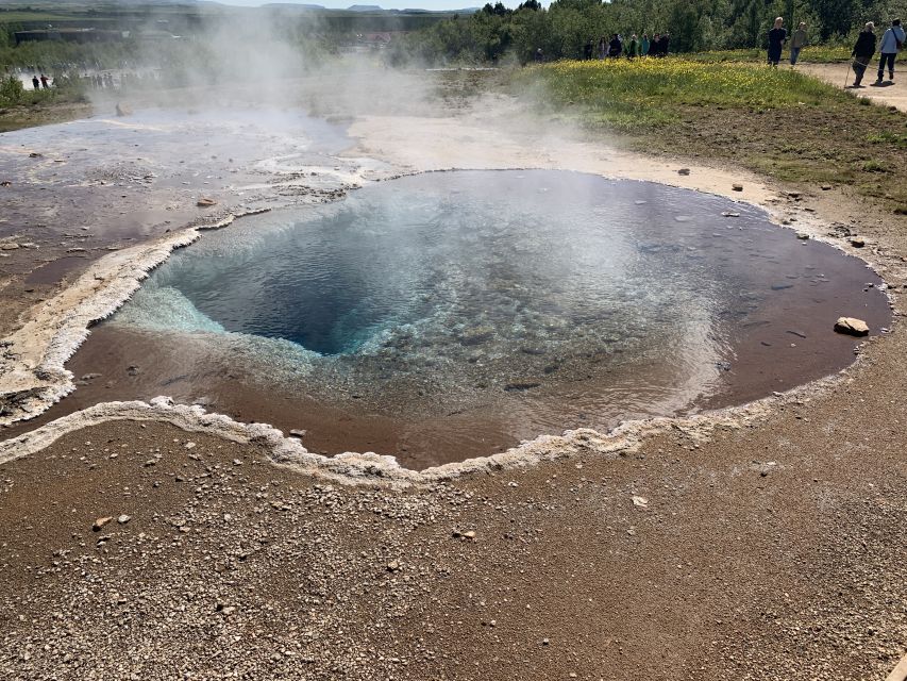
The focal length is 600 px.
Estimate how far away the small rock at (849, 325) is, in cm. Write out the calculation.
Edges: (834, 323), (869, 331)
Real span ≈ 39.4 cm
Apparent span = √((869 - 834)² + (331 - 323)²) = 36 px
Depth = focal length · real span / apparent span = 600 · 39.4 / 36 = 656.7 cm
